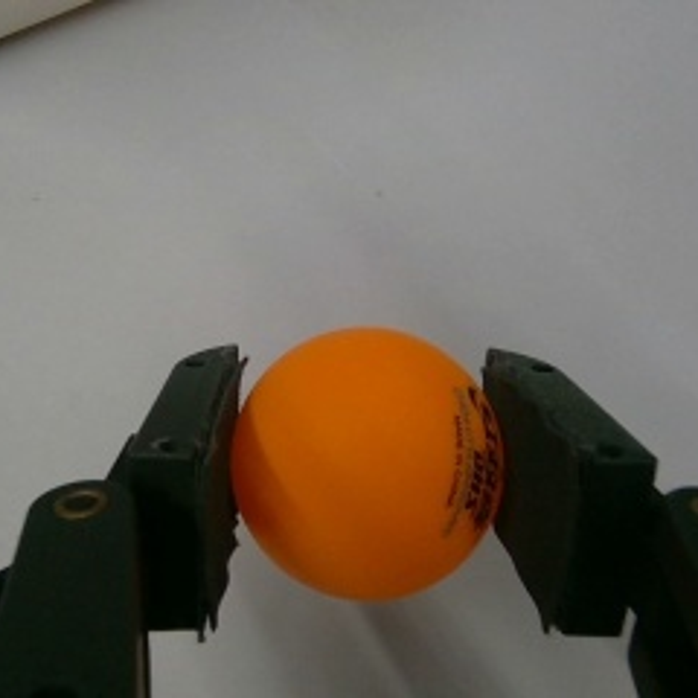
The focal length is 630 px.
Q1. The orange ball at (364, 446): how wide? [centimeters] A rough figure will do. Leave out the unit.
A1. 3

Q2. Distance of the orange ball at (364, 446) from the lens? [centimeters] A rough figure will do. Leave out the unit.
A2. 7

